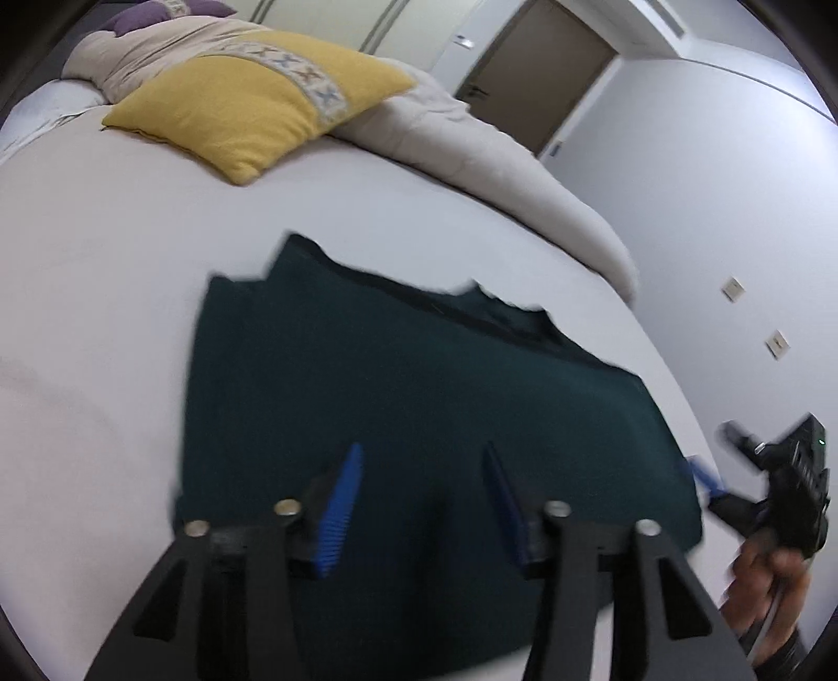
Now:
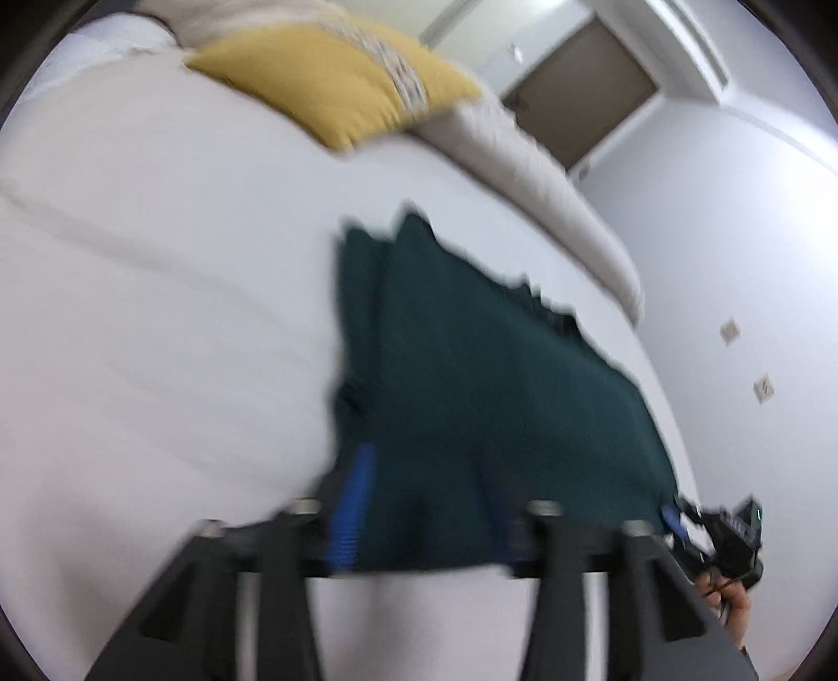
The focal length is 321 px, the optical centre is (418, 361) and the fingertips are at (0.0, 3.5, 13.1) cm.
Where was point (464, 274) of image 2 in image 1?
[373, 299]
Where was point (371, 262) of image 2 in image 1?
[237, 312]
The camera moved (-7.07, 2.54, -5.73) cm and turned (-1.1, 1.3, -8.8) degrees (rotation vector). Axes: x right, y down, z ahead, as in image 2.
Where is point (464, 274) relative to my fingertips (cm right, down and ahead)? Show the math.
In image 1: (373, 299)
Lens distortion: small
Corrected for the turn = (373, 299) rotated by (1.1, -1.3, 8.8) degrees = (376, 286)
Parallax in x = 376 − 464 = -88 px
Pixels from centre = 376 − 418 = -42 px
Depth = (focal length × move right − pixels from centre × move ahead) / parallax = (321 × (-7.07) − (-42) × (-5.73)) / (-88) = (-2269.47 − 240.66) / (-88) = -2510.13 / (-88) = 28.5 cm
Right of the camera ≈ 4.2 cm
Down from the camera ≈ -8.0 cm
From the fingertips = (right, down, depth) − fingertips = (4.2, -8.0, 28.5) − (0.0, 3.5, 13.1) = (4.2, -11.5, 15.4) cm
Would closing now pinch that exact spot? no
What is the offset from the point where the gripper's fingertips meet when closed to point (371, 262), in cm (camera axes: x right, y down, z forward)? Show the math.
In image 1: (237, 312)
Lens distortion: too large to triangulate
Depth by eye ≈ 21.2 cm
Right of the camera ≈ -3.3 cm
Down from the camera ≈ -6.9 cm
From the fingertips = (right, down, depth) − fingertips = (-3.3, -6.9, 21.2) − (0.0, 3.5, 13.1) = (-3.3, -10.4, 8.1) cm
Would closing now pinch that exact spot? no
